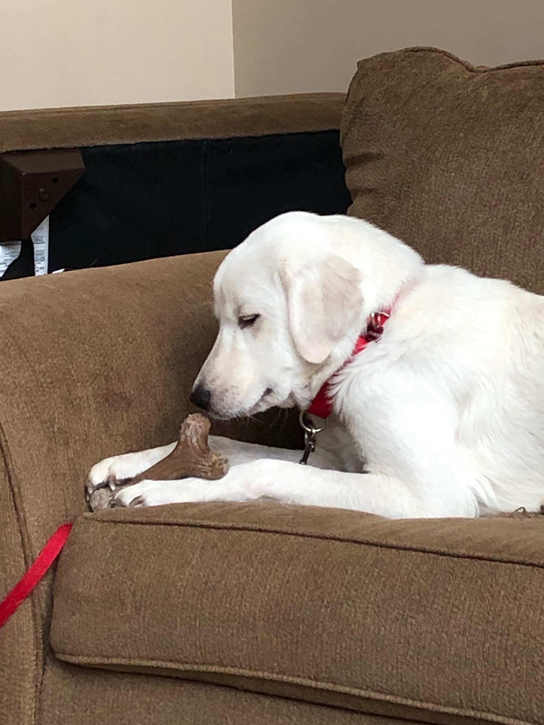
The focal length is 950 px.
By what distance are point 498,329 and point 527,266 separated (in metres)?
0.26

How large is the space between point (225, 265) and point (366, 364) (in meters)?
0.31

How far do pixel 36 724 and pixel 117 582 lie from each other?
0.94 feet

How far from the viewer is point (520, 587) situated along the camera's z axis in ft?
3.72

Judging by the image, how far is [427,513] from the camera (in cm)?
154

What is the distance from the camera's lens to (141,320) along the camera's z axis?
1692mm

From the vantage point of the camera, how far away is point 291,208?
115 inches

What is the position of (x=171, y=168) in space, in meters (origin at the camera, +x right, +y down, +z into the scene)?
(-0.28, -0.54, 2.63)

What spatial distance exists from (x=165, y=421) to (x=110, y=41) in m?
2.30

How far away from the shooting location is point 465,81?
2.04 meters

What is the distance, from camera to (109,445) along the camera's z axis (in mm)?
1574

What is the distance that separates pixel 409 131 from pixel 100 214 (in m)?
0.92

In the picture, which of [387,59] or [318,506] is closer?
[318,506]

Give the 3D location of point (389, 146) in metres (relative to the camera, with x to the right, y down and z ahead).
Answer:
(0.26, -0.47, 2.05)

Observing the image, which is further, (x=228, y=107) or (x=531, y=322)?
(x=228, y=107)

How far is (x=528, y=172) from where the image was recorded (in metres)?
1.89

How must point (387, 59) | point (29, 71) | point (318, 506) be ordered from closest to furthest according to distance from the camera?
point (318, 506)
point (387, 59)
point (29, 71)

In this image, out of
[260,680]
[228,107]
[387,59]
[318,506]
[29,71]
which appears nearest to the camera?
[260,680]

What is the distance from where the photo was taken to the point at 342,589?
120cm

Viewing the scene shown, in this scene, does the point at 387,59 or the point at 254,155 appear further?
the point at 254,155

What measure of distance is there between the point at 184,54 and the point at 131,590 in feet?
9.43

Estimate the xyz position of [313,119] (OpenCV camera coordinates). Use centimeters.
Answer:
(12, -73, 282)

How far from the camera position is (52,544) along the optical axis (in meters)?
1.42
